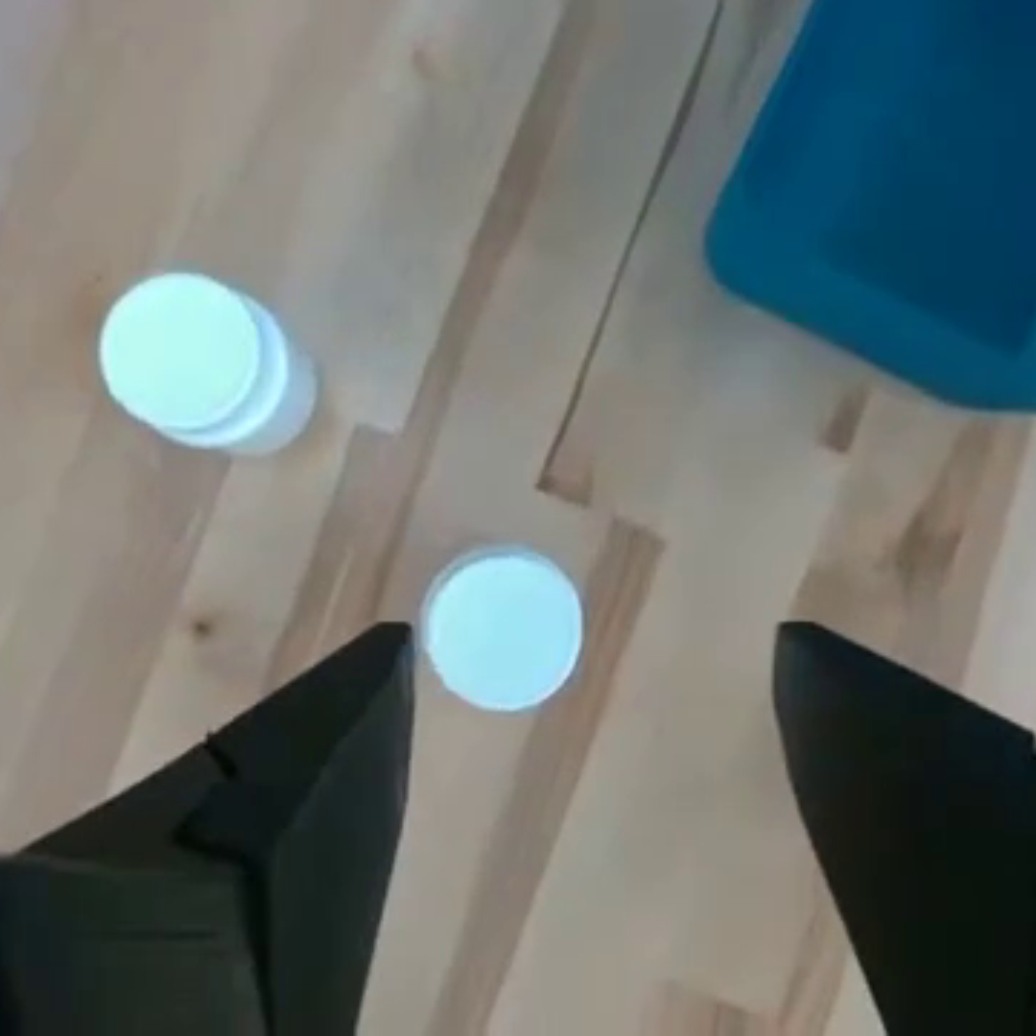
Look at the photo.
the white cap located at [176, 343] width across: 3.5 centimeters.
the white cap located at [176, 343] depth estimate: 20.8 centimeters.
